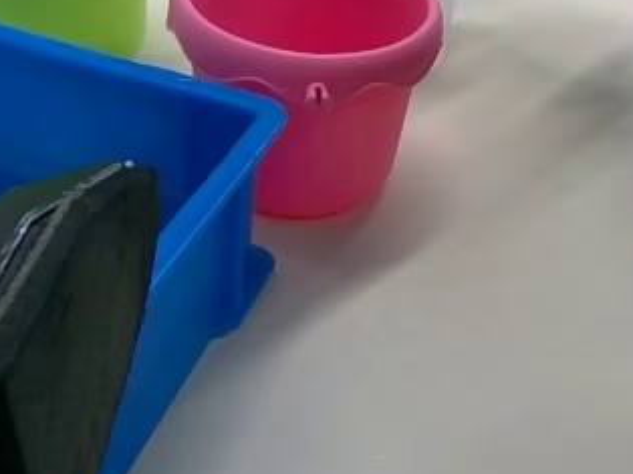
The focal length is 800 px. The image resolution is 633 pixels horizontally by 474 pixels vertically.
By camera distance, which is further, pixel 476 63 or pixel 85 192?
pixel 476 63

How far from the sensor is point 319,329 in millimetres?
324

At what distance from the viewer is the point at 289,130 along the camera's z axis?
1.028 ft

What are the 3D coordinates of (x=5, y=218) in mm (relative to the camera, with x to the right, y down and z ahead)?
(-28, -2, 76)

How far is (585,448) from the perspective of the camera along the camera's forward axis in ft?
0.95

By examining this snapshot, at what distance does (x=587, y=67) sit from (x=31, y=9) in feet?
1.06

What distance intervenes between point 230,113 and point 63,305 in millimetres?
221

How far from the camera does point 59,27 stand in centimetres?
39.9

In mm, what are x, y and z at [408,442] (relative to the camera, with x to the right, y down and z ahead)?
(33, 73, 290)

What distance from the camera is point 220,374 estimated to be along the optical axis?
0.31 meters

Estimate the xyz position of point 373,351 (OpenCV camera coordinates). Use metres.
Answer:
(0.023, 0.045, 0.318)

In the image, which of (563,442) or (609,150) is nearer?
(563,442)

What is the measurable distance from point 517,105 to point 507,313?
0.16 meters

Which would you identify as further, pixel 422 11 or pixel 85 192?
pixel 422 11

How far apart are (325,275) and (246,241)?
2.43 inches

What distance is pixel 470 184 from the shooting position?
397 millimetres

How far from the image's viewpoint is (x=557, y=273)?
0.35 metres

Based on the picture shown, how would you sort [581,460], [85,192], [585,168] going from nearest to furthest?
[85,192] < [581,460] < [585,168]

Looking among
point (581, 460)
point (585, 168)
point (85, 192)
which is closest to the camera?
point (85, 192)

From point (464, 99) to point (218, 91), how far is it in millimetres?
204

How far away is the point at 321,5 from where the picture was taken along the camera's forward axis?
0.39 meters

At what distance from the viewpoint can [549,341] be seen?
324 millimetres
